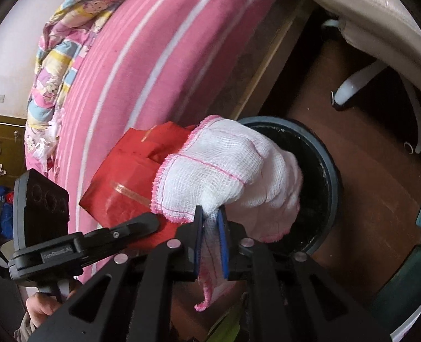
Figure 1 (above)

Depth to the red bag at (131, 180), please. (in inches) Roughly 5.8 inches
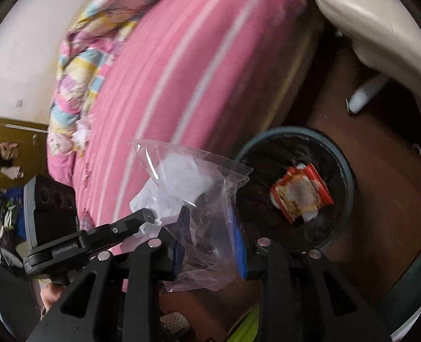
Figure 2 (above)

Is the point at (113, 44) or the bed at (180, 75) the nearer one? The bed at (180, 75)
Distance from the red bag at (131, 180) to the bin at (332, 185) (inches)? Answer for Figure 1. Roughly 10.6 inches
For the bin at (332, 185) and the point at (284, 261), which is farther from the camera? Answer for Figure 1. The bin at (332, 185)
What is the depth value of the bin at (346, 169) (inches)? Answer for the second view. Roughly 9.4 inches
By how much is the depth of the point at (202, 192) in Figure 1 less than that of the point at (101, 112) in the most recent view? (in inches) 13.4 inches
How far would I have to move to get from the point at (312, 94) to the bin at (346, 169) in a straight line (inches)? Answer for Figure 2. Roughly 17.4 inches
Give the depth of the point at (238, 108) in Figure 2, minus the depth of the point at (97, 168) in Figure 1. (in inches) 2.1 inches
